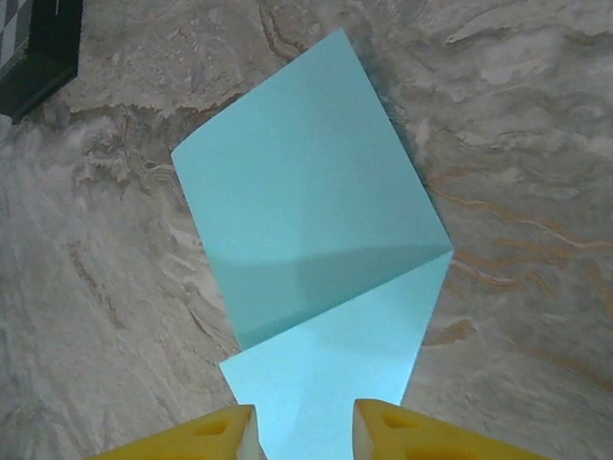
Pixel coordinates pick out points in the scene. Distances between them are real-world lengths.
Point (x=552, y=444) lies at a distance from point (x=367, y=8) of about 171 mm.
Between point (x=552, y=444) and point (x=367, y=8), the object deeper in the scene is point (x=367, y=8).
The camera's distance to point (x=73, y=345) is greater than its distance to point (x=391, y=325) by 189 mm.
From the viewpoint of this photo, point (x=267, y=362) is 172 mm away.
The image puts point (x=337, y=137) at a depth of 179 mm.
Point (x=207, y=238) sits 202 mm from the camera.
